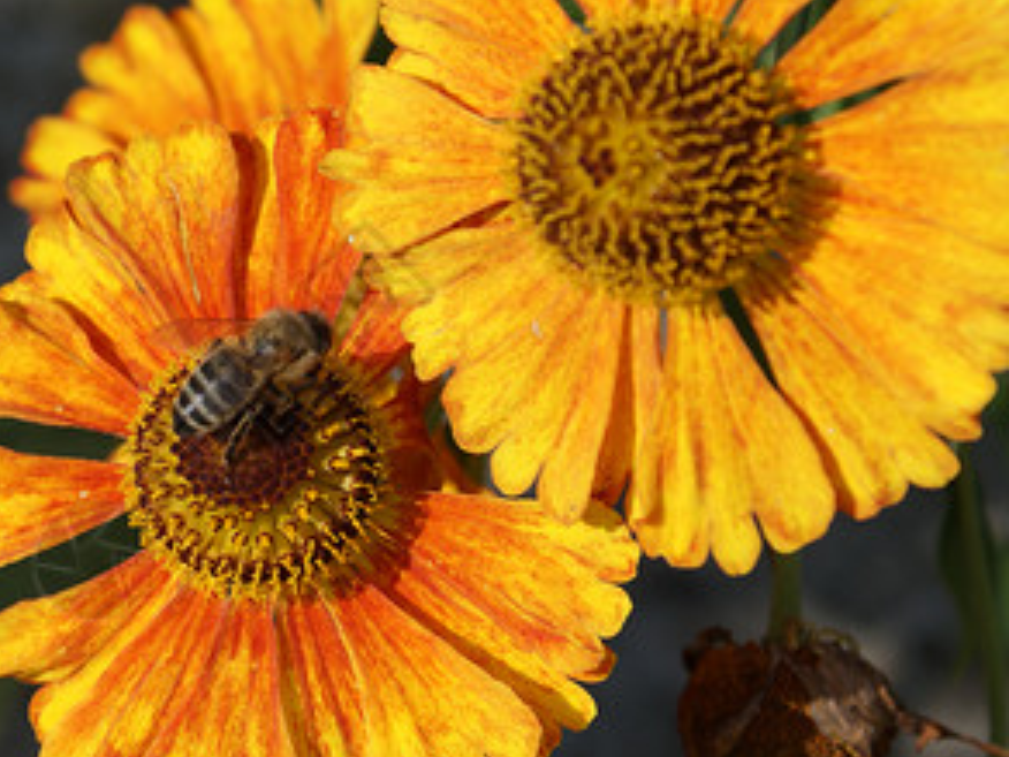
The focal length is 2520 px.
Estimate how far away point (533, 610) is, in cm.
18.4
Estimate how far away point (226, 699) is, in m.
0.190
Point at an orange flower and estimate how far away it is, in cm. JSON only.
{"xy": [253, 530], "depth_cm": 19.4}
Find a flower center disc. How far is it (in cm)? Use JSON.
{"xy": [661, 160], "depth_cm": 18.6}
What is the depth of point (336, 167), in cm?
18.2
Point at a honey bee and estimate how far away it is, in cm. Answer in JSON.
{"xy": [250, 378], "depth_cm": 18.6}
